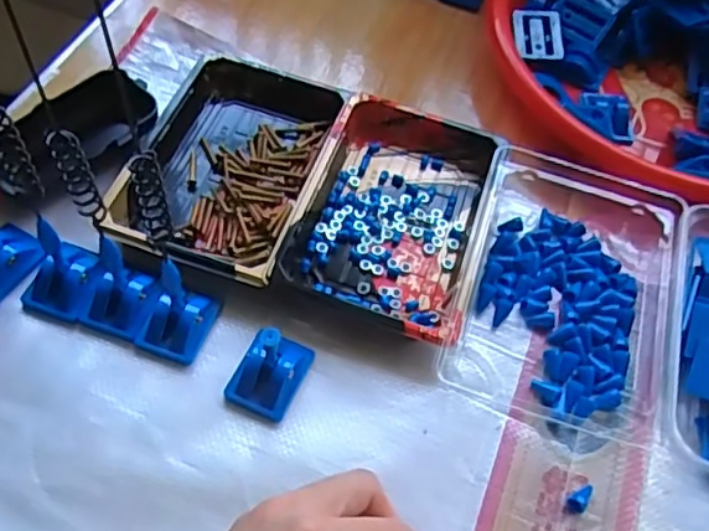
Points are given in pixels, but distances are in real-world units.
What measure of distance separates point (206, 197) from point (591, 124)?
257mm

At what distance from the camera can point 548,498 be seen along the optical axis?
360 millimetres

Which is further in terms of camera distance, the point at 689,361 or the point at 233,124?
the point at 233,124

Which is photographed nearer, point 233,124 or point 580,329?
point 580,329

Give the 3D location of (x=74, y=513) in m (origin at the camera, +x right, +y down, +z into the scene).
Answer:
(-0.131, 0.116, 0.335)

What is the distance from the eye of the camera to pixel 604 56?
1.803ft

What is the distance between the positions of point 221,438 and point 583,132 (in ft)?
1.003

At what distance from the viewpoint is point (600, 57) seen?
1.788 ft

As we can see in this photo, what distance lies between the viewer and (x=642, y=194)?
0.447 metres

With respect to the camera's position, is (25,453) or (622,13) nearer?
(25,453)

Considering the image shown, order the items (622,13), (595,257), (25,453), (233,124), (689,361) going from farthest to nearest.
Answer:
(622,13)
(233,124)
(595,257)
(689,361)
(25,453)

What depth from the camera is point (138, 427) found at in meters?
0.363

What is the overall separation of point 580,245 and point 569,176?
48 mm

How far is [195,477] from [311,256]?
0.142 meters

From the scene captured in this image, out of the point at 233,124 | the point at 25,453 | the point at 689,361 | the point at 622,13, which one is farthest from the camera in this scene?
the point at 622,13

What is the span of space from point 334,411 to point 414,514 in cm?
6.7

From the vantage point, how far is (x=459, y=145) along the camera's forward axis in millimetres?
490

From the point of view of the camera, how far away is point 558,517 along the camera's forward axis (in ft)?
1.165

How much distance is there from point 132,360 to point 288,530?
151 millimetres

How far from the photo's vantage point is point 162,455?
1.166 feet

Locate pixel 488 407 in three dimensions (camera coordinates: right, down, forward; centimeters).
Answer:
(7.3, 7.7, 38.7)

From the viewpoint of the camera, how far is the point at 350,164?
47.1 centimetres

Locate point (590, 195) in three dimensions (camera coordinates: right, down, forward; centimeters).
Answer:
(15.7, -4.6, 47.4)
